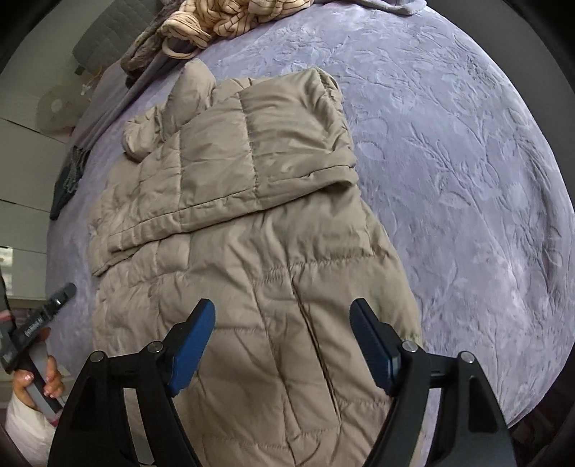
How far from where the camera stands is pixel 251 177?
0.628 feet

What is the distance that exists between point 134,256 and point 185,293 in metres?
0.128

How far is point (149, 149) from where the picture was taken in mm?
288

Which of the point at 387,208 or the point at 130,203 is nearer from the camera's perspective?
the point at 387,208

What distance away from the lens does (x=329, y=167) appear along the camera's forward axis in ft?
0.569

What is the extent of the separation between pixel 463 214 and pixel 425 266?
0.203ft

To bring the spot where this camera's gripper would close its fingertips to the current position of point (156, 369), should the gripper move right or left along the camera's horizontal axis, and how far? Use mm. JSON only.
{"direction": "left", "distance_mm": 46}

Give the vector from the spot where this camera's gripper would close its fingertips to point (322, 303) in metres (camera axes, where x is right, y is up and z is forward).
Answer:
(0.029, -0.009, 0.034)

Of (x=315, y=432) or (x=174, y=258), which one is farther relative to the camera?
(x=174, y=258)

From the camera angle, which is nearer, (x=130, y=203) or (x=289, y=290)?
(x=289, y=290)

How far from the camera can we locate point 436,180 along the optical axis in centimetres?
16.2

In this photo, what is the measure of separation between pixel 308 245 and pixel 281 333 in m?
0.075

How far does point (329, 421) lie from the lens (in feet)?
0.452

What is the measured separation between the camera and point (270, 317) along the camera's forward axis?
175 millimetres

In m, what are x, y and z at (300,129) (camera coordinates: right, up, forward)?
(0.017, 0.108, 0.187)

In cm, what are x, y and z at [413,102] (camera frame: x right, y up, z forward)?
(14.6, 15.7, 17.4)

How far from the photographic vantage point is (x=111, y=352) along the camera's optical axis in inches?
10.68

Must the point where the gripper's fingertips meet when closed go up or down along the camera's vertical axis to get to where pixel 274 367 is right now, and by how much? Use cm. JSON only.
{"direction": "down", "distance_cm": 6.7}

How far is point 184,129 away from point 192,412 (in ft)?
1.128

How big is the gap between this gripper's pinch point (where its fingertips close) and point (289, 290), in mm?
45

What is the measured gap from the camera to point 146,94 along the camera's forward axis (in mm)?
432

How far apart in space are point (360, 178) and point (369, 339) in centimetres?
15.4

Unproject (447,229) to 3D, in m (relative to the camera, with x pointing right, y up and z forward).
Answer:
(0.147, 0.013, 0.156)

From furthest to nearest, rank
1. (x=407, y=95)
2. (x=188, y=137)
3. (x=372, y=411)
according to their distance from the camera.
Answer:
(x=188, y=137), (x=407, y=95), (x=372, y=411)

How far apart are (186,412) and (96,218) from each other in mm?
396

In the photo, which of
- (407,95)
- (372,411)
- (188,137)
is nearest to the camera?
(372,411)

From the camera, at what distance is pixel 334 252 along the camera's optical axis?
16.5 cm
